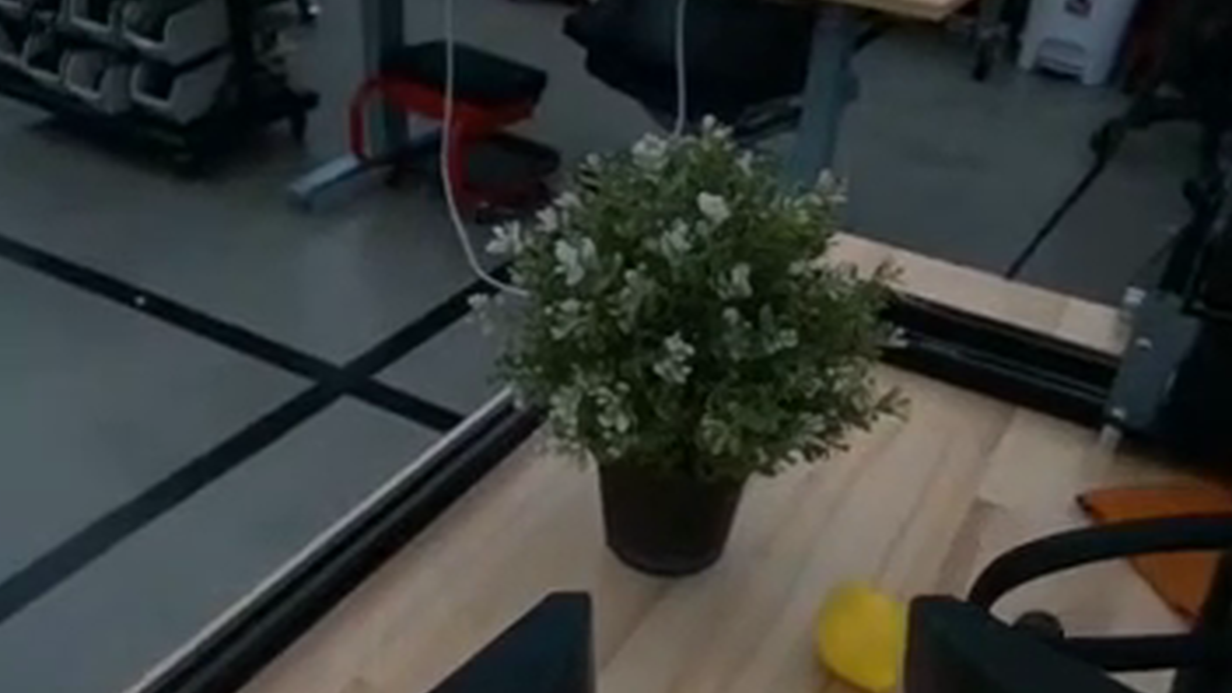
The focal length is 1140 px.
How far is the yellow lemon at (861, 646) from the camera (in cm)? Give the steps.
Real size ≈ 5.2 cm
Endpoints: (861, 582), (861, 691)
Size in the image = 691 - 582 = 109 px
Depth = focal length × real size / size in the image = 1140 × 5.2 / 109 = 54.4 cm
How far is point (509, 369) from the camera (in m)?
0.516
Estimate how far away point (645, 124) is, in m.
3.428
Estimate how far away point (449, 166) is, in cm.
297.3
